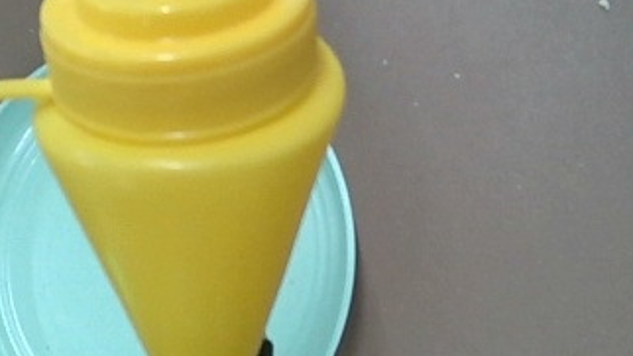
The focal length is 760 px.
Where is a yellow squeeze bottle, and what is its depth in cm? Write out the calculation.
Position in the image: (187, 120)
Opposite edges: (70, 197), (343, 97)
Size in the image = sqrt((343 - 70)^2 + (197 - 97)^2) = 291 px
Actual size: about 4.1 cm
Distance = focal length * actual size / size in the image = 760 * 4.1 / 291 = 10.7 cm
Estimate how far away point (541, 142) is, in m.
0.320
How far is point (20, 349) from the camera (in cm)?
35.1
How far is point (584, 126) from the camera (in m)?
0.317
